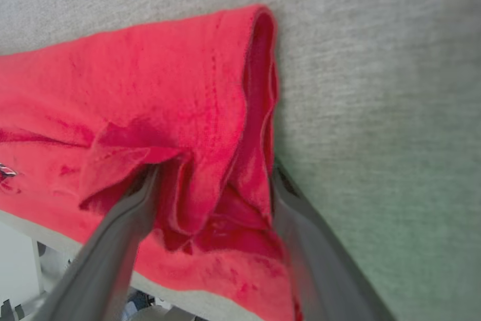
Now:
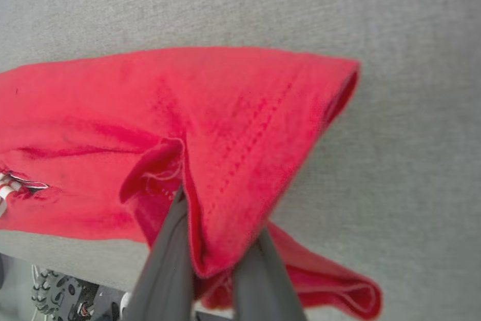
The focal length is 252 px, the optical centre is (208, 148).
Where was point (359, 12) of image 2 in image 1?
out of view
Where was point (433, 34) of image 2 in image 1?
out of view
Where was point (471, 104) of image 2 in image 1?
out of view
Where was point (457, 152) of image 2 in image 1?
out of view
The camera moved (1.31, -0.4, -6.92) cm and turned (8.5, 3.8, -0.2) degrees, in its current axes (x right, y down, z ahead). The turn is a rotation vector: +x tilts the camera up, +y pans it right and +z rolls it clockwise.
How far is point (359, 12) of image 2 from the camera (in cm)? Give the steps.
Same point in image 1: out of view, so can't triangulate
Depth ≈ 11.9 cm
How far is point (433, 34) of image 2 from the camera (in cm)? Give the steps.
Same point in image 1: out of view, so can't triangulate
Depth ≈ 10.6 cm
